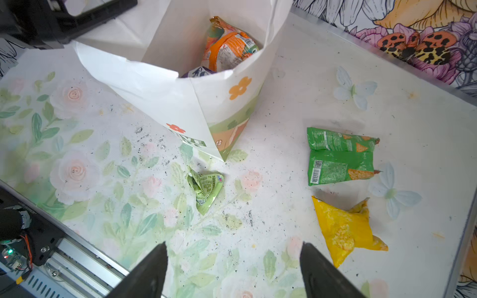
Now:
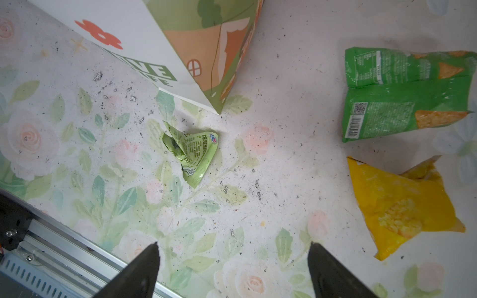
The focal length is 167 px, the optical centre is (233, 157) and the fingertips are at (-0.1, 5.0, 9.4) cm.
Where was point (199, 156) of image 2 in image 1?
[209, 191]
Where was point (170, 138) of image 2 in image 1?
[190, 177]
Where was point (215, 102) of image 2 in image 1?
[224, 155]
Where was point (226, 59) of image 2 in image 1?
[234, 135]
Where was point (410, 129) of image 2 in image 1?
[347, 179]
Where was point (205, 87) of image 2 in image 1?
[220, 149]
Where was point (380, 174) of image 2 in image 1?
[331, 208]
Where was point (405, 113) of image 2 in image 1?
[343, 170]
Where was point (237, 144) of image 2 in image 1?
[236, 183]
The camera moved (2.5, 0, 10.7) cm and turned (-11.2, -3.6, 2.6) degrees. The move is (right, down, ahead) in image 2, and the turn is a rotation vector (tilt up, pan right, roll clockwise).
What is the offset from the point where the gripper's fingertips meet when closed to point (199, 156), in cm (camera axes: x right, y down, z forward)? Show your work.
In image 1: (209, 191)
Lens distortion: small
With the camera's turn undone = (209, 191) rotated by (11.2, 3.6, -2.6) degrees = (221, 159)
Parallax in x = 221 − 199 = 22 px
Pixels from centre = 221 − 233 = -12 px
Depth = (focal length × move right − pixels from centre × move ahead) ÷ parallax = (167 × 2.5 − (-12) × 10.7) ÷ 22 = (417.5 − (-128.4)) ÷ 22 = 545.9 ÷ 22 = 24.8 cm
Right of the camera = (x − centre x) × depth ÷ focal length = (199 − 233) × 24.8 ÷ 167 = -5.0 cm
Down from the camera = (y − centre y) × depth ÷ focal length = (156 − 157) × 24.8 ÷ 167 = -0.1 cm
Offset = (right, down, depth) − fingertips = (-5.0, -0.1, 24.8) − (-0.1, 5.0, 9.4) = (-4.9, -5.1, 15.4) cm
Would closing now pinch that exact spot? no
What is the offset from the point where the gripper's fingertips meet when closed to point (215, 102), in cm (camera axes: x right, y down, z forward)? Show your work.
In image 1: (224, 155)
Lens distortion: small, but non-square pixels can throw off triangulation
Depth ≈ 22.3 cm
Right of the camera ≈ -2.4 cm
Down from the camera ≈ -6.8 cm
Offset = (right, down, depth) − fingertips = (-2.4, -6.8, 22.3) − (-0.1, 5.0, 9.4) = (-2.3, -11.8, 12.9) cm
Would closing now pinch that exact spot? no
